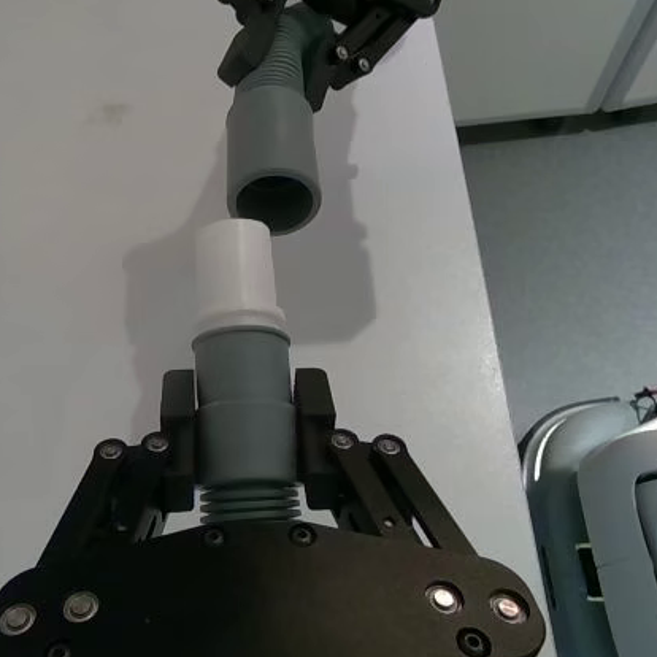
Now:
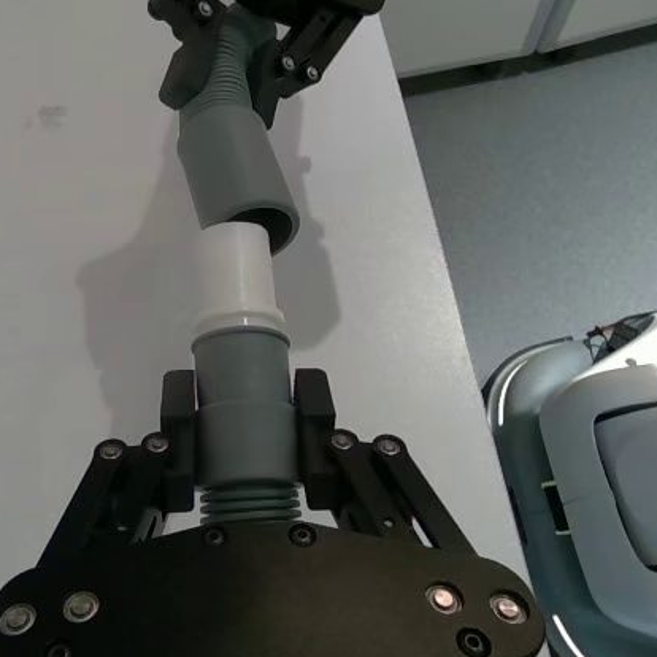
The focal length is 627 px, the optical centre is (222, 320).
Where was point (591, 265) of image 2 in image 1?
[644, 328]
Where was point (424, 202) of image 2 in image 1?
[468, 218]
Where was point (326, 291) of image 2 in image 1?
[362, 293]
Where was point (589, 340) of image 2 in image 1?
[637, 401]
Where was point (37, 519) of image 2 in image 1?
[58, 480]
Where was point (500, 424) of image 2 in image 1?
[536, 479]
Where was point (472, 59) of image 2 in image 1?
[533, 113]
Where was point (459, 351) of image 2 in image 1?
[491, 363]
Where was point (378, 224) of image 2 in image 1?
[420, 235]
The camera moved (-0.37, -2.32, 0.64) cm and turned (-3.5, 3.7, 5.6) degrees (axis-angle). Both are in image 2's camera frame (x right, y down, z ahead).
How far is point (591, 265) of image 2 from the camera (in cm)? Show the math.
Same point in image 1: (644, 328)
Lens distortion: small
With the camera's turn undone = (644, 328) rotated by (3.5, -3.7, -5.6) degrees = (586, 252)
Parallax in y = 252 − 265 = -13 px
Pixels from centre = 252 − 320 = -68 px
Depth = (focal length × move down − pixels from centre × move ahead) / parallax = (627 × (-2.32) − (-68) × 0.64) / (-13) = (-1454.64 − (-43.52)) / (-13) = -1411.12 / (-13) = 108.5 cm
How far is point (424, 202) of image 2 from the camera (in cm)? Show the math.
Same point in image 1: (468, 218)
Lens distortion: small
With the camera's turn undone = (468, 218) rotated by (3.5, -3.7, -5.6) degrees = (412, 160)
Parallax in y = 160 − 202 = -42 px
Pixels from centre = 160 − 320 = -160 px
Depth = (focal length × move down − pixels from centre × move ahead) / parallax = (627 × (-2.32) − (-160) × 0.64) / (-42) = (-1454.64 − (-102.4)) / (-42) = -1352.24 / (-42) = 32.2 cm
